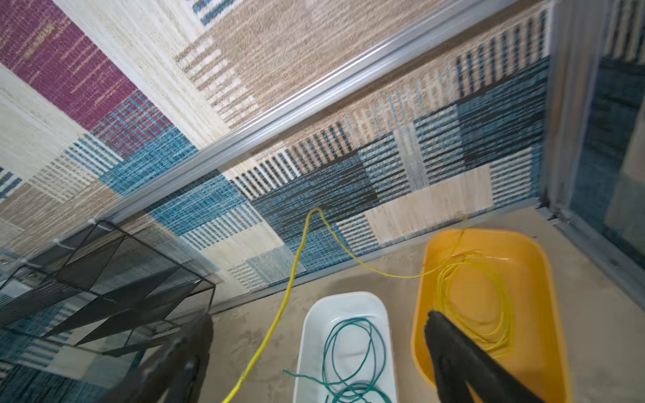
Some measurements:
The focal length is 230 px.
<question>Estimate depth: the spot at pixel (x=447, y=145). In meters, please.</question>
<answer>about 0.415 m</answer>
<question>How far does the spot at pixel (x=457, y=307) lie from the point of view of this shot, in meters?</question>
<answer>about 0.390 m</answer>
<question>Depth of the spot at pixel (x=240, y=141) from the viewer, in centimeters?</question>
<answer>about 35.0 cm</answer>
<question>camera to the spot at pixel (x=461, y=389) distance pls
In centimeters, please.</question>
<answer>about 7.9 cm</answer>
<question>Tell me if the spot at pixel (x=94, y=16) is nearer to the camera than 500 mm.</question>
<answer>yes</answer>
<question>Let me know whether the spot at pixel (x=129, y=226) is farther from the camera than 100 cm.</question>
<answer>no</answer>
